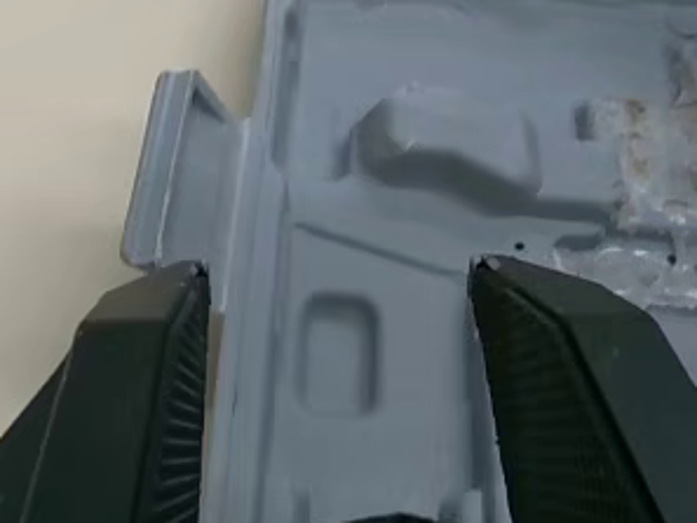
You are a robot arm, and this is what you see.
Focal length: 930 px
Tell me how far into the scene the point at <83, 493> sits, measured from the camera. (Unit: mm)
~63 millimeters
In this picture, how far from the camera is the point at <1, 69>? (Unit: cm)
~20.4 centimeters
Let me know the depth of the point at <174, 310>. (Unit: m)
~0.082 meters
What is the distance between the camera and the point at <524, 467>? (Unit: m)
~0.086 meters
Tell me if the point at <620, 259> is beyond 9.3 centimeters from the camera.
yes
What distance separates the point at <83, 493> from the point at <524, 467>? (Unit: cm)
~4.1 centimeters
